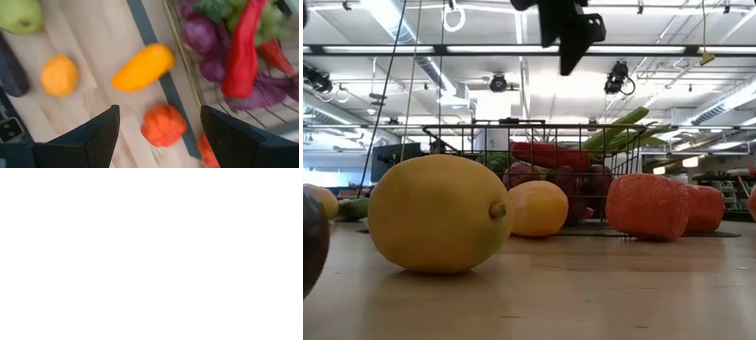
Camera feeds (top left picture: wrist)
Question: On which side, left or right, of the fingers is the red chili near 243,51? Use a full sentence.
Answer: To grasp the red chili near 243,51, the jaws have to slide right.

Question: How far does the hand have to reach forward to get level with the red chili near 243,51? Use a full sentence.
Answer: Projected onto the approach axis, the distance from the fingertips to the red chili near 243,51 comes to 74 mm.

